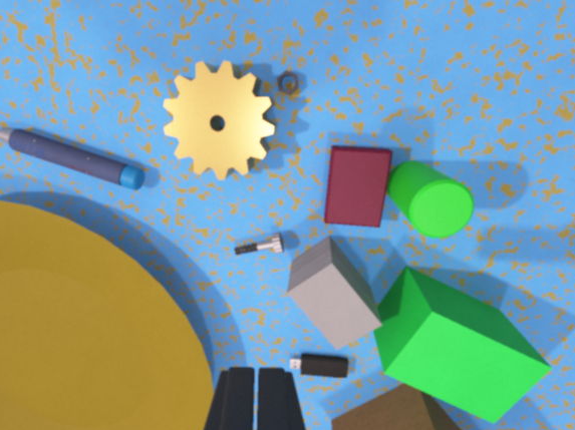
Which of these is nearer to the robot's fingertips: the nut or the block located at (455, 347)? The block.
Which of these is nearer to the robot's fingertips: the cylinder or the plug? The cylinder.
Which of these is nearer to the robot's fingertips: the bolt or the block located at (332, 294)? The block.
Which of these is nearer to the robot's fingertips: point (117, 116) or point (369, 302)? Point (369, 302).
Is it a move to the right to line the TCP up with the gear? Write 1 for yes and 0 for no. 0
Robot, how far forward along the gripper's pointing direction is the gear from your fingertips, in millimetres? 105 millimetres.
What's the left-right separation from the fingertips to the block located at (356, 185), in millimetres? Right by 48 millimetres.
